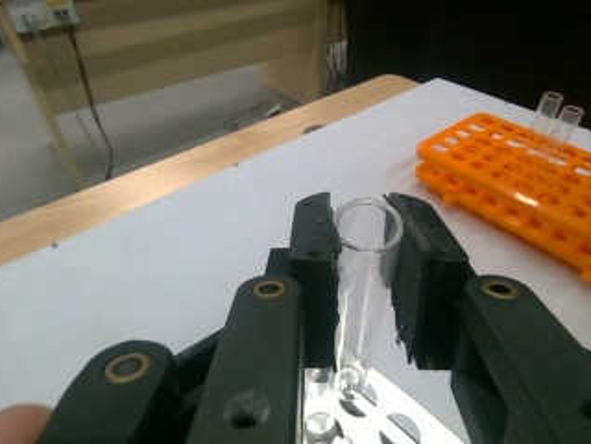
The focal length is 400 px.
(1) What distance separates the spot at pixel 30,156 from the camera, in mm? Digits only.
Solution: 1865
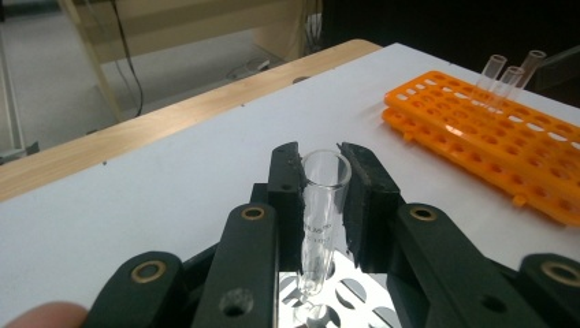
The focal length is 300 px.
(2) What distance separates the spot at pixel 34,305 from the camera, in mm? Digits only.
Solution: 235
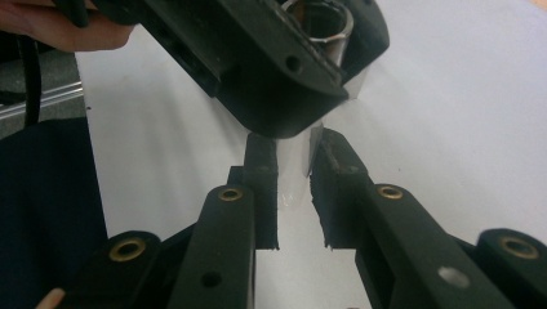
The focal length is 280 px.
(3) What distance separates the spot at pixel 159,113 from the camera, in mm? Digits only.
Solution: 242
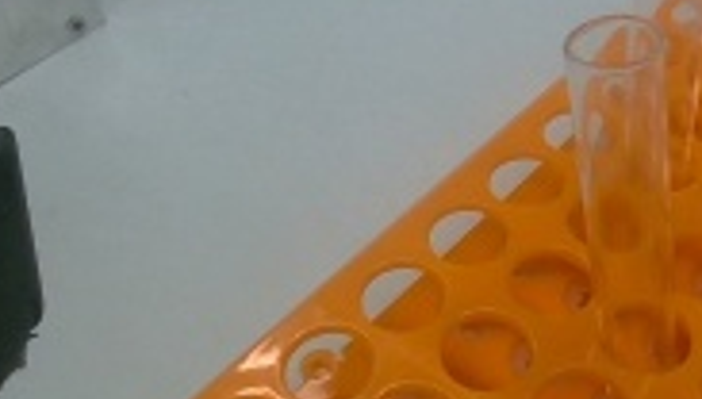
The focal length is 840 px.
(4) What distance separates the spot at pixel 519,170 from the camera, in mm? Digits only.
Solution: 221
